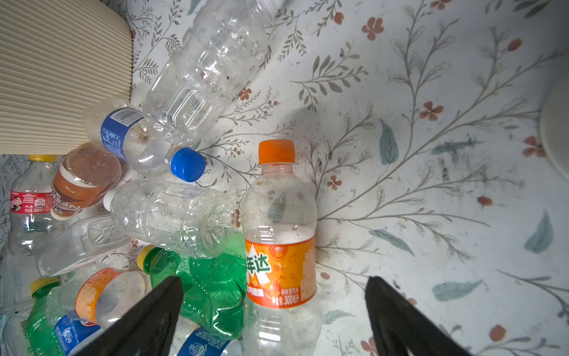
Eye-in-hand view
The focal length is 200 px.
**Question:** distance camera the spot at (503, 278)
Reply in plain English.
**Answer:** Roughly 13.4 centimeters from the viewpoint.

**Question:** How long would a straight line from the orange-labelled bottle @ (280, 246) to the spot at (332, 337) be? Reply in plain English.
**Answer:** 11.0 centimeters or so.

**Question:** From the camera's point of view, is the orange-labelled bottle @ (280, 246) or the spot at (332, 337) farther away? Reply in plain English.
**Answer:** The spot at (332, 337), by depth.

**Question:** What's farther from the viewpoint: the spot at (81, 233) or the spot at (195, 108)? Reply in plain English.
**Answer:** The more distant is the spot at (81, 233).

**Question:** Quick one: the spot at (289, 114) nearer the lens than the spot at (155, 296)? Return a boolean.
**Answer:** false

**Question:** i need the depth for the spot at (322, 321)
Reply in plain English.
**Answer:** The spot at (322, 321) sits about 18.3 centimeters away.

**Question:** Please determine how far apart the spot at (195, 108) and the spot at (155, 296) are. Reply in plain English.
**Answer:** They're about 14.5 centimeters apart.

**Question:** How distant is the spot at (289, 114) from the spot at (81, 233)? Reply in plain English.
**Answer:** About 27.6 centimeters apart.

